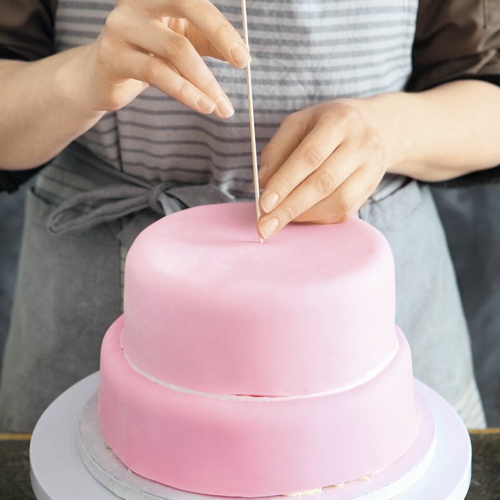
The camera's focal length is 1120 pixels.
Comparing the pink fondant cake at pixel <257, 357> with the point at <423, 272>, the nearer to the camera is the pink fondant cake at pixel <257, 357>.
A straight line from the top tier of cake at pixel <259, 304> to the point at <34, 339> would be 478 mm long.
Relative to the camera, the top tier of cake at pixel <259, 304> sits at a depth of 838 mm.
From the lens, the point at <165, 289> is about 862 mm away.
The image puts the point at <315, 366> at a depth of 851 mm.
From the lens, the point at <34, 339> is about 1243 mm away.
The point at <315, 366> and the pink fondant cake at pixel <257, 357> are 45 mm apart.
